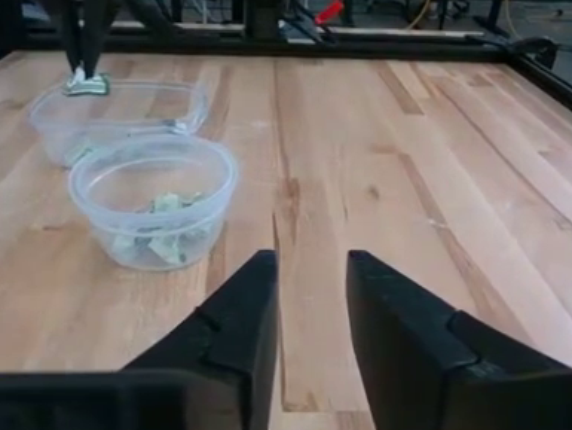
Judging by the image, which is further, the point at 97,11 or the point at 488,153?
the point at 488,153

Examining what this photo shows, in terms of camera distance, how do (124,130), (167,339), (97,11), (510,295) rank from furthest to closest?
(124,130), (97,11), (510,295), (167,339)

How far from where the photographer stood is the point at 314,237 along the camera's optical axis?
13.49 inches

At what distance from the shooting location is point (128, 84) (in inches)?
22.14

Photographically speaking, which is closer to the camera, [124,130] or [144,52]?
[124,130]

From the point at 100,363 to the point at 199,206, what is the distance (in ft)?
0.322

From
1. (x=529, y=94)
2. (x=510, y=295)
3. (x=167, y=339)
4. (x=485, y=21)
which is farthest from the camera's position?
(x=485, y=21)

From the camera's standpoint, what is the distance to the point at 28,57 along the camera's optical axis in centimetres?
63.8

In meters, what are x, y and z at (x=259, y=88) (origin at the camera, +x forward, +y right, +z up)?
(0.578, -0.033, 0.153)

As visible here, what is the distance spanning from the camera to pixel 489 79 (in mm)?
645

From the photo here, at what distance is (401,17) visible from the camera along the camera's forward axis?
11.167ft

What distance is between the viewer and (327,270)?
31.5 cm

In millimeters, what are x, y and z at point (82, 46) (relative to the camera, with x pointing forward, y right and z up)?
(384, -167, 138)

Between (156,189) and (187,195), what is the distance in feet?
0.089

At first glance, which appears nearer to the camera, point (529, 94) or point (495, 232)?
point (495, 232)

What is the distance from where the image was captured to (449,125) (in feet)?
1.688

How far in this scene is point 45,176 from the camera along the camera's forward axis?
1.280 feet

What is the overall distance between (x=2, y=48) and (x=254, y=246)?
0.547 metres

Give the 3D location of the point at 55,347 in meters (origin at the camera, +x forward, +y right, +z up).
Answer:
(0.252, -0.121, -0.069)

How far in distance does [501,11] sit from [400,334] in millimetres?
4235

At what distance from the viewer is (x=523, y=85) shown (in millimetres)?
634

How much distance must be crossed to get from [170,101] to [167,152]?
21.2 centimetres
